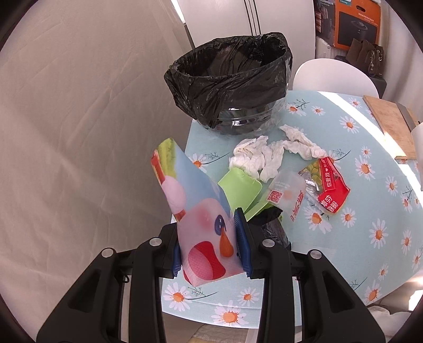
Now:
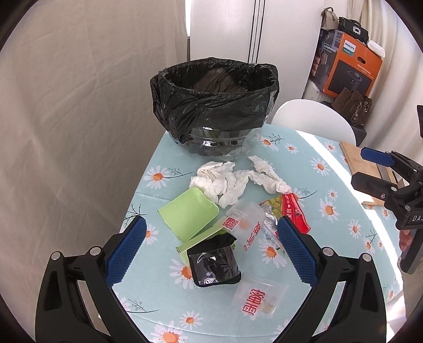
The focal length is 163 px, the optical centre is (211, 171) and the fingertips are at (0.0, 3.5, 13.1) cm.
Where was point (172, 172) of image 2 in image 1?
[209, 157]
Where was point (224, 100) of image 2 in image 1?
[243, 79]
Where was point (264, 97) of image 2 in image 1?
[280, 67]
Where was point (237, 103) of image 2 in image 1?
[256, 79]
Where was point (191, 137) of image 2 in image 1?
[220, 120]
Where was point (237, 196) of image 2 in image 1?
[276, 168]
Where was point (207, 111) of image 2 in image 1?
[230, 93]
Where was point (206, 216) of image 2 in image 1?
[250, 193]
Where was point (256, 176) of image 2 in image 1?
[290, 145]
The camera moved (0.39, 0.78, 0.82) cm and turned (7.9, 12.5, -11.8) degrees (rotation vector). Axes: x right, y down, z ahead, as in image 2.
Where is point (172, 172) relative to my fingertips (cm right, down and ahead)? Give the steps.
In image 1: (209, 157)
Lens distortion: small
Without the rotation = (209, 157) rotated by (-7.9, -12.5, 11.8) degrees = (174, 176)
Disparity in y = 176 − 172 = 4 px, too small to triangulate
Depth by eye ≈ 35.5 cm
Right of the camera = (x − centre x) × depth ÷ focal length = (172 − 211) × 35.5 ÷ 163 = -8.5 cm
Down from the camera = (y − centre y) × depth ÷ focal length = (172 − 171) × 35.5 ÷ 163 = 0.2 cm
From the fingertips = (right, down, depth) − fingertips = (-8.5, 0.2, 35.5) − (0.0, 3.5, 13.1) = (-8.5, -3.3, 22.4) cm
Between the fingers? no
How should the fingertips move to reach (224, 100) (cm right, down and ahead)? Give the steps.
In image 1: (243, 79)
Lens distortion: too large to triangulate
Depth by eye ≈ 22.1 cm
Right of the camera ≈ 1.9 cm
Down from the camera ≈ -10.4 cm
From the fingertips = (right, down, depth) − fingertips = (1.9, -10.4, 22.1) − (0.0, 3.5, 13.1) = (1.9, -13.9, 9.0) cm
Between the fingers? no
